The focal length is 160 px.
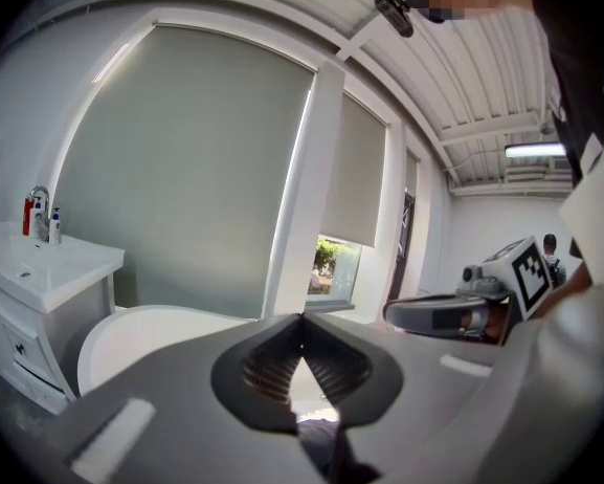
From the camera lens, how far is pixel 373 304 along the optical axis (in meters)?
1.38

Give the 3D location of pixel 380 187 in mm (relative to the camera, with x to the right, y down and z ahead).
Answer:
(789, -548, 1445)

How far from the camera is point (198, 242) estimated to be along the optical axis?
75.6 cm

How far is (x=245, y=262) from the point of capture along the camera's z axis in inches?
35.38

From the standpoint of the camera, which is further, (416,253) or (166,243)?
(416,253)

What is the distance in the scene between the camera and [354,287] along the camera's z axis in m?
1.62

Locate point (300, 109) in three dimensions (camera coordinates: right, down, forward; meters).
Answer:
(-0.001, -0.980, 0.958)

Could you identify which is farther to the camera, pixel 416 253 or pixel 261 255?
pixel 416 253

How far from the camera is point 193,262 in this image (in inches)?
29.51

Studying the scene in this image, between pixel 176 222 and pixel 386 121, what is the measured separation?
214.1 centimetres

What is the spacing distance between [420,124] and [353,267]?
73.98 inches

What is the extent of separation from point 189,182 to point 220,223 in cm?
27.9

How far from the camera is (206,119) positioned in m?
0.68

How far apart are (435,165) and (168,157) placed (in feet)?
10.01

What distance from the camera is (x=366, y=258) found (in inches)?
60.83

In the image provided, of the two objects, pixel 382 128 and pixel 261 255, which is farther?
pixel 382 128

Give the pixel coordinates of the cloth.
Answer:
(320, 445)

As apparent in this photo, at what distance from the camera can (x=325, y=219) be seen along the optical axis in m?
1.13
